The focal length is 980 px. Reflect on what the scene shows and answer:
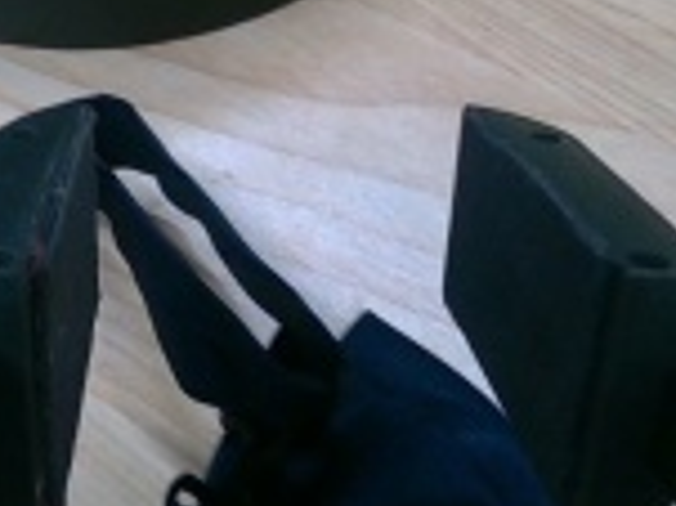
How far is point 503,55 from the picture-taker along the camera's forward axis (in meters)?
0.173

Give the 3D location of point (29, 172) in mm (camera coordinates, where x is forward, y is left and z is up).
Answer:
(87, 29, 7)

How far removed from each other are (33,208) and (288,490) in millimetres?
55

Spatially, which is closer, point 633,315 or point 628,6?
point 633,315

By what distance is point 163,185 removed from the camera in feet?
0.524

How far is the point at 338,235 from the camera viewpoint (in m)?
0.157

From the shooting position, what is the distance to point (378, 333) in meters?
0.143

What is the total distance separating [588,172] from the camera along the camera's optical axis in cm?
9.1

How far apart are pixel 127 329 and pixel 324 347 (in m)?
0.031

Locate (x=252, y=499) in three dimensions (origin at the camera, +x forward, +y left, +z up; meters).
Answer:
(0.122, 0.011, -0.030)

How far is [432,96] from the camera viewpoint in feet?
0.556

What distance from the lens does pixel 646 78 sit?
0.561 feet

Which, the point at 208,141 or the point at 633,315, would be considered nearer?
the point at 633,315

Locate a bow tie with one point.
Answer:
(369, 490)

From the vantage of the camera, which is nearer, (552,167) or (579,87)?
(552,167)

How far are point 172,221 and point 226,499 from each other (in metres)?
0.048

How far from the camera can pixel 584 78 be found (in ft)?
0.561

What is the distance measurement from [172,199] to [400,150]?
3.9cm
